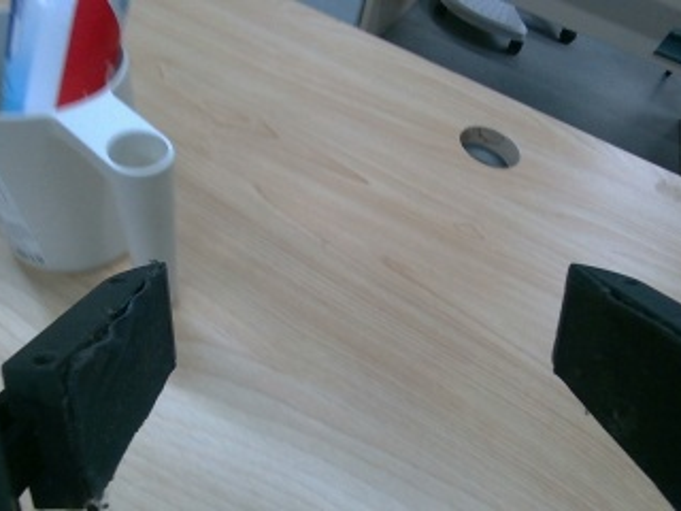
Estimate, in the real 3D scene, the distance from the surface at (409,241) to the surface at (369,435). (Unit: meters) Around 0.123 m.
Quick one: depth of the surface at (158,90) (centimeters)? It's about 32.5 cm away.
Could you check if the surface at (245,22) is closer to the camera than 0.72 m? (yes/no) Yes.
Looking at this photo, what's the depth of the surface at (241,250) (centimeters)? Roughly 25.6 cm.
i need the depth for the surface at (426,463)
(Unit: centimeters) About 20.8 cm.
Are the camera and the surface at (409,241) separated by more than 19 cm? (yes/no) Yes.
